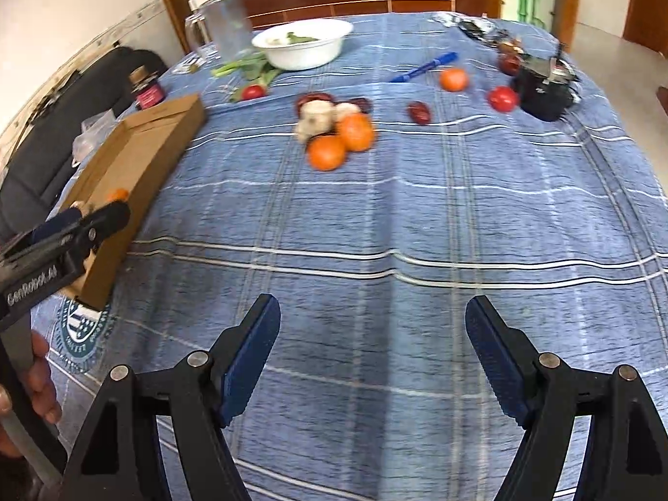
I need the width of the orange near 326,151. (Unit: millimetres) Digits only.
35
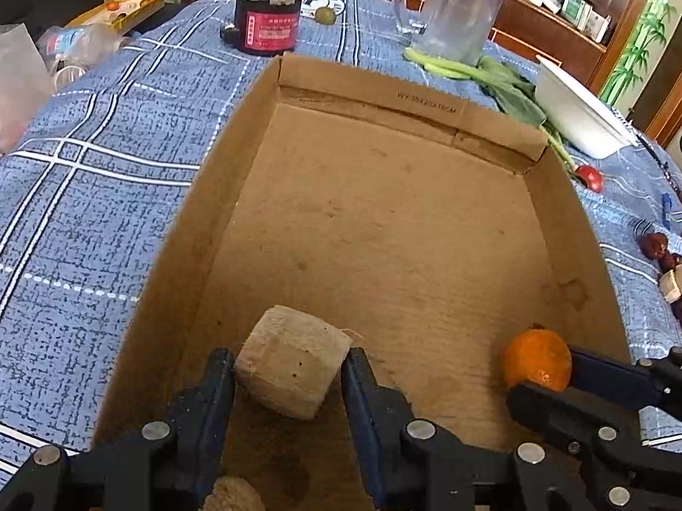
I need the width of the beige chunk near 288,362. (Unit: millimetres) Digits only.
29
